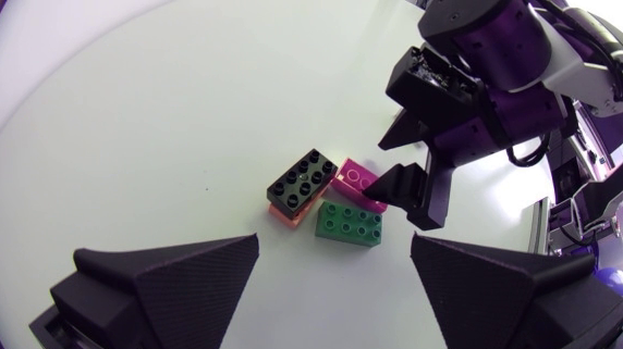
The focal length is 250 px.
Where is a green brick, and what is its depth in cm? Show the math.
Location: (350, 224)
Edges: (318, 217), (382, 232)
Apparent size = sqrt((382 - 318)**2 + (232 - 217)**2) = 66 px
True size ~ 6.5 cm
Depth = focal length * true size / apparent size = 250 * 6.5 / 66 = 24.6 cm
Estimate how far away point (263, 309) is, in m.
0.193
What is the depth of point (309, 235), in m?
0.239
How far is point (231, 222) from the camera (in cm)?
22.0
